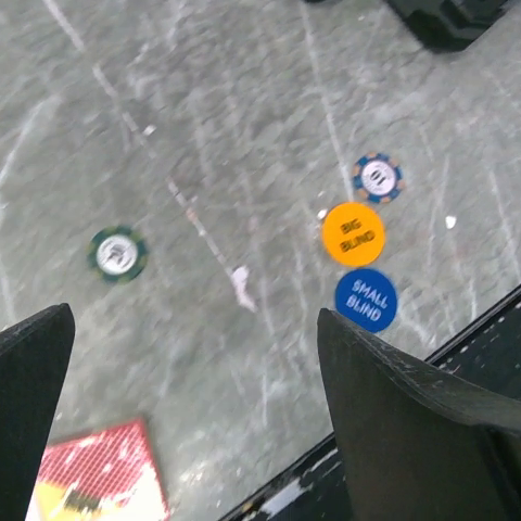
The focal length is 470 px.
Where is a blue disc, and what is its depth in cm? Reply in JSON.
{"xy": [365, 292], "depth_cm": 34.7}
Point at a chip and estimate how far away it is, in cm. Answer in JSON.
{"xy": [378, 181], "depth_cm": 36.1}
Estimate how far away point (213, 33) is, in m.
0.362
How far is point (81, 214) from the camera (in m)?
0.328
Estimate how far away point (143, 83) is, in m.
0.348
